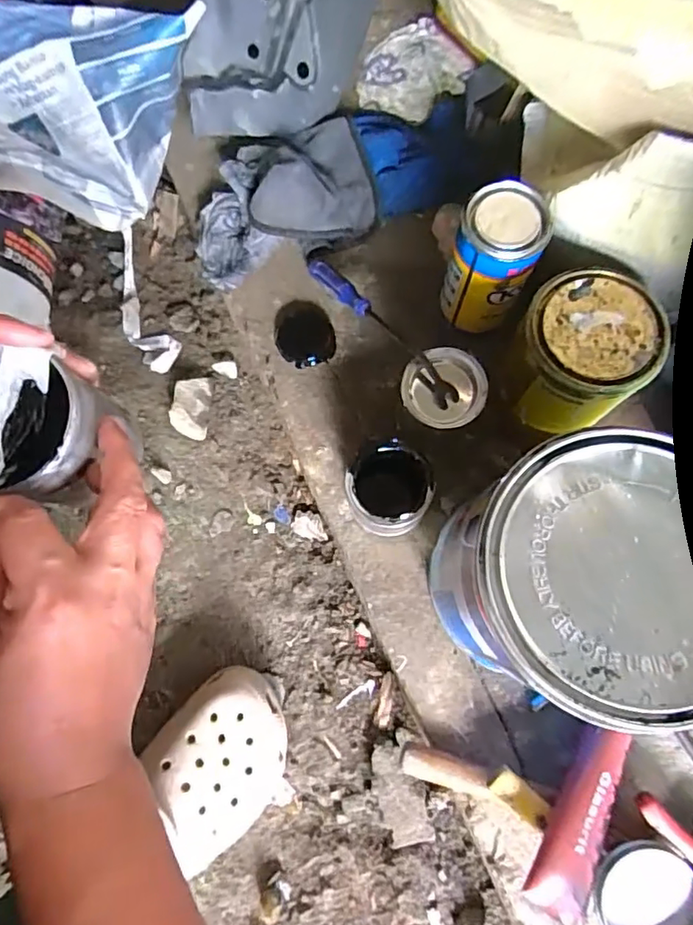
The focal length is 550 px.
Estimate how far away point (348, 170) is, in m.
0.548
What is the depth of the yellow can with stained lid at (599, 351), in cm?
45.7
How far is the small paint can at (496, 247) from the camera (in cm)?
49.9
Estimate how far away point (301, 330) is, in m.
0.562
